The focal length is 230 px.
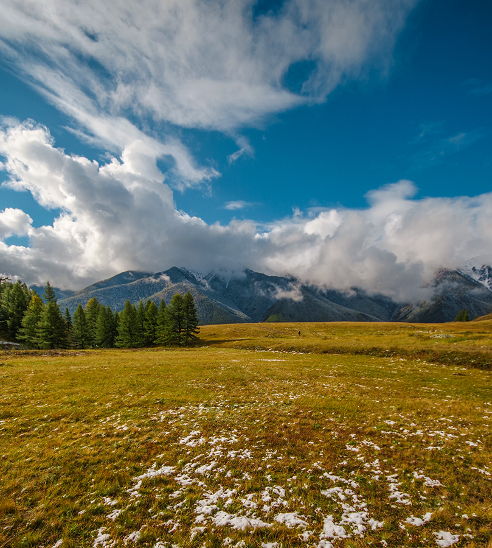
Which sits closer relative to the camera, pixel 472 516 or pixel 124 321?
pixel 472 516

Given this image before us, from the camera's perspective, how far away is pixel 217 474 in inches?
381

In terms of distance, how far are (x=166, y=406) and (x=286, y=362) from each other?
23459 millimetres

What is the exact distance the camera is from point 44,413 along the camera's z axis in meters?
15.7

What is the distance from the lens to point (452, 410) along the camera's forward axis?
16.4 metres

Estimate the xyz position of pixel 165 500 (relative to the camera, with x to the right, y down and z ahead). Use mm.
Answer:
(-2890, 8071, 8258)

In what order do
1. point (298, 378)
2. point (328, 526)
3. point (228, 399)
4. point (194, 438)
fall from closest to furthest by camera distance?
point (328, 526) < point (194, 438) < point (228, 399) < point (298, 378)

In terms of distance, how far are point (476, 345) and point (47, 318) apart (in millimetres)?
93735

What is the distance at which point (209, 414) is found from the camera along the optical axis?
51.9ft

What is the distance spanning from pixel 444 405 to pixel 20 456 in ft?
85.8

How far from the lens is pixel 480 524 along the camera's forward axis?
7367 mm

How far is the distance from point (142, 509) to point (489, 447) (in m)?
16.3

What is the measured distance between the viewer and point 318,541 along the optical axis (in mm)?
6816

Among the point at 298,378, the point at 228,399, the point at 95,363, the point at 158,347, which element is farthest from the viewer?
the point at 158,347

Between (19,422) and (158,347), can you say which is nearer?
(19,422)

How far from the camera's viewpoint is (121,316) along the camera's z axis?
78062 mm

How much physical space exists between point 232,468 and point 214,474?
32.2 inches

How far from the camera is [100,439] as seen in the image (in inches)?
490

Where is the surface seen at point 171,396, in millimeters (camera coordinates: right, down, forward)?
(-6295, 10313, 19453)

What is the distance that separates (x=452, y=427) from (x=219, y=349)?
5361 cm

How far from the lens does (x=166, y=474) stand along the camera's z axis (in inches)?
383

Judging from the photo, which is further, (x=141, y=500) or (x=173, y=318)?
(x=173, y=318)

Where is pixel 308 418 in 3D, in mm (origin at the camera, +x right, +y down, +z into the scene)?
(4093, 9529, 15250)
